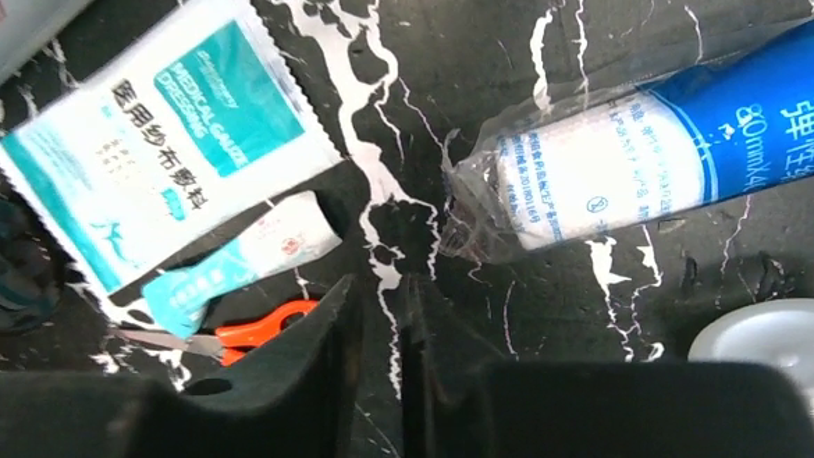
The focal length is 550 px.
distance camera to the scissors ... 7.4 in
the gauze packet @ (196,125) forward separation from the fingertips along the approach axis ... 1.7 in
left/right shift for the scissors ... left 2.1 in
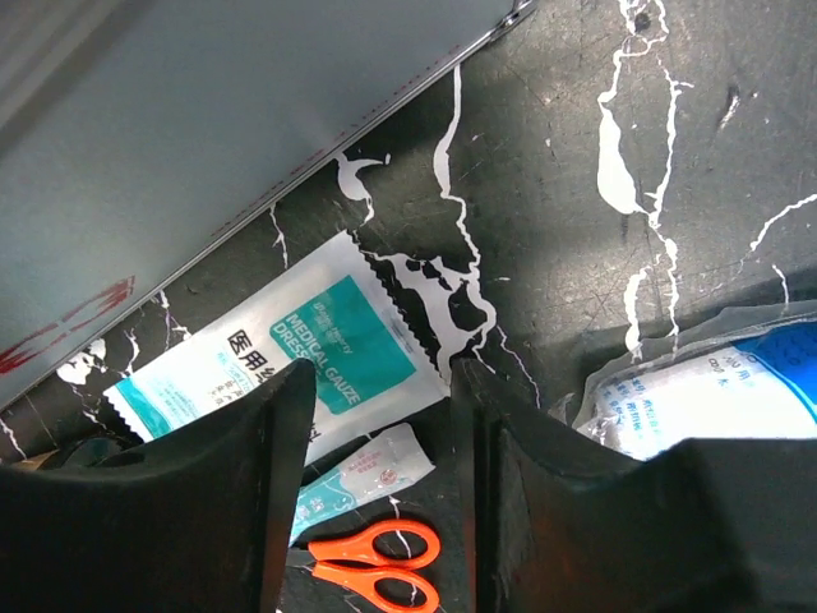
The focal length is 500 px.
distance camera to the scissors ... 7.0 in
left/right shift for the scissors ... left 0.5 in
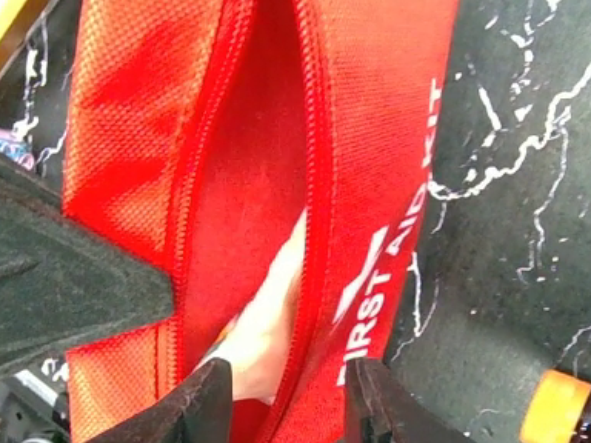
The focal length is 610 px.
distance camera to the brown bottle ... 7.8 in
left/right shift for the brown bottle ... right 3.6 in
